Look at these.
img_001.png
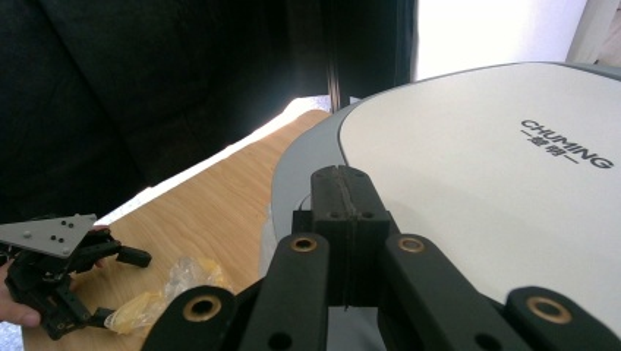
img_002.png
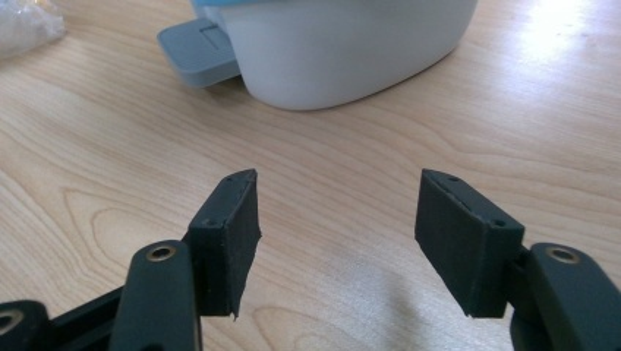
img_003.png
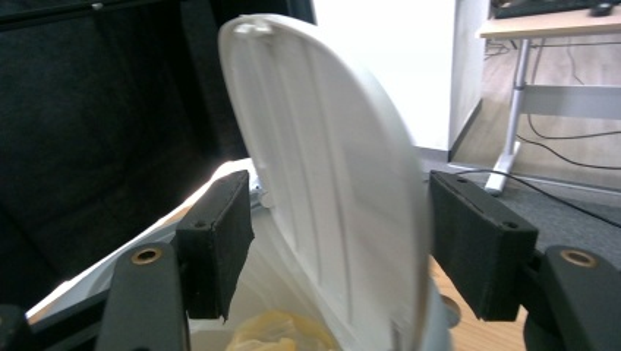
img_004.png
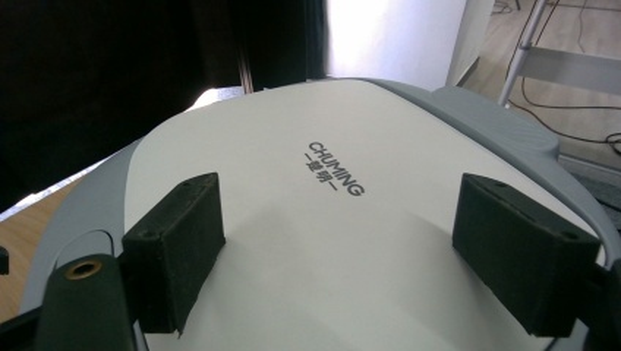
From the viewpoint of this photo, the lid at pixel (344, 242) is 9.4 centimeters away.
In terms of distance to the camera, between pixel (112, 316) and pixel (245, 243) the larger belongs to pixel (245, 243).
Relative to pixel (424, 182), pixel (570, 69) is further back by 127.6 centimeters.
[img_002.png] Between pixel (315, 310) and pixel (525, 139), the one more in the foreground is pixel (315, 310).
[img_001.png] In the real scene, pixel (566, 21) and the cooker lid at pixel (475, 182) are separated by 159.1 centimeters, point to point.
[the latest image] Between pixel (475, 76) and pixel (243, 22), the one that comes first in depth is pixel (243, 22).
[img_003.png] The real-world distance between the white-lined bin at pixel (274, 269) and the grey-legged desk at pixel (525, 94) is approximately 166.0 centimeters.
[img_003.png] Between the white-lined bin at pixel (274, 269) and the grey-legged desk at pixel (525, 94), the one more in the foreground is the white-lined bin.
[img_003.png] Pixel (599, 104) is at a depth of 135.2 centimeters.
